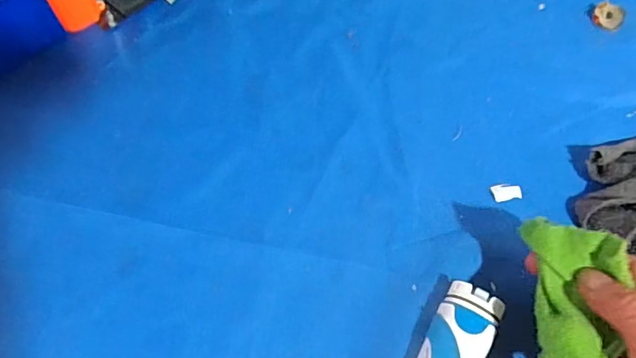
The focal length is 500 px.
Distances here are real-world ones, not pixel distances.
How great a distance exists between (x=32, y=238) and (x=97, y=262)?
0.165 ft

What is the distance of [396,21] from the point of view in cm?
42.7

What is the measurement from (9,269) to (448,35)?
0.377 m

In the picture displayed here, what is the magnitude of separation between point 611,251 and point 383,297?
136mm

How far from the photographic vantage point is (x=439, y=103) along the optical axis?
0.395m

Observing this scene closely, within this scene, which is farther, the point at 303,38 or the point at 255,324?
the point at 303,38

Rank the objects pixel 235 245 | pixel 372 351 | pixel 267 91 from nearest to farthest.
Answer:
pixel 372 351
pixel 235 245
pixel 267 91

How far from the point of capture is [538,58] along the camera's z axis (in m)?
0.418

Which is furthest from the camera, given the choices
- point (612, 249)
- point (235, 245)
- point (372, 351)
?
point (235, 245)

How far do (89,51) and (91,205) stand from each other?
0.451 feet

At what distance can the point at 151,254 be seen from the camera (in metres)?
0.343

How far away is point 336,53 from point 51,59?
9.09 inches

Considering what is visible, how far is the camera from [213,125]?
388 millimetres

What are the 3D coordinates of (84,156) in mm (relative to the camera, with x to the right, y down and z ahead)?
(-175, -17, 370)

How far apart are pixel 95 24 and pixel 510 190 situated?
14.13 inches

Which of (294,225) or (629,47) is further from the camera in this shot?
(629,47)

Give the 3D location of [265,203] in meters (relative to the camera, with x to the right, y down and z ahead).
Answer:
(-0.038, 0.018, 0.360)

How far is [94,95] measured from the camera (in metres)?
0.394

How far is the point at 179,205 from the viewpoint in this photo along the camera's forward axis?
0.361 meters

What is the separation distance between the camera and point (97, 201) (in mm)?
358

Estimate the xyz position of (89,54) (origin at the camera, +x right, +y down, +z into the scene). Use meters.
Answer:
(-0.189, -0.102, 0.409)

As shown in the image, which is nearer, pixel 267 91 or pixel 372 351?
pixel 372 351

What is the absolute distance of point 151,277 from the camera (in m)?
0.334
